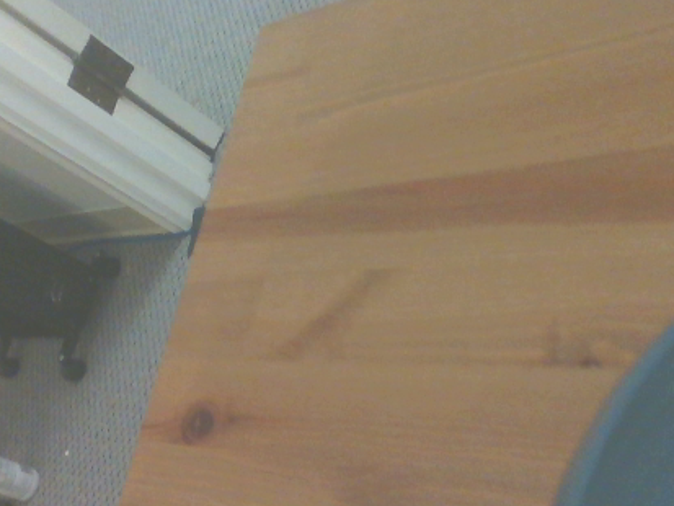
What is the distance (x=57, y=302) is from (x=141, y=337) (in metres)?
0.18

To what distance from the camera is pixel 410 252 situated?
474 mm

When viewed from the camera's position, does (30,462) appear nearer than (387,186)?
No

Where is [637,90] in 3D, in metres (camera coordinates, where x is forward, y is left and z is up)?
(0.430, -0.129, 0.070)

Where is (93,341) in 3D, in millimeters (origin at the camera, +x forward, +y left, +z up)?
(1838, 455, -167)

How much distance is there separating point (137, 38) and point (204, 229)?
186.6 centimetres

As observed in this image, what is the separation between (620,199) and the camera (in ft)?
1.35

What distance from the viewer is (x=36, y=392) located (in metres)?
1.89

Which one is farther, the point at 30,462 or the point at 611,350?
the point at 30,462

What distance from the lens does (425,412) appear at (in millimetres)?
430

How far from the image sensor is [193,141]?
186.7cm

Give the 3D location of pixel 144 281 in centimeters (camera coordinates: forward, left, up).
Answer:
(182.5, 35.8, -5.3)

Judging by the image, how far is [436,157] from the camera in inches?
19.27

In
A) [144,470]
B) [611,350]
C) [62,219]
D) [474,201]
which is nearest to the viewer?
[611,350]

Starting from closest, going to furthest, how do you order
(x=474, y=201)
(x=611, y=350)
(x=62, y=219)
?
(x=611, y=350)
(x=474, y=201)
(x=62, y=219)

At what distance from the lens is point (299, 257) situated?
0.52 metres

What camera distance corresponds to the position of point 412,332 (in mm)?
452

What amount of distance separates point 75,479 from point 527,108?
4.643 feet

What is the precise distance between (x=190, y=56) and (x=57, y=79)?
1.842 feet

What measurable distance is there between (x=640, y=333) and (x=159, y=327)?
1.42 meters

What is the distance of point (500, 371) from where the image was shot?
41.4 centimetres

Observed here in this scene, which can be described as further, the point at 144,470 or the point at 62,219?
the point at 62,219

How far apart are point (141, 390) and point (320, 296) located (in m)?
1.25
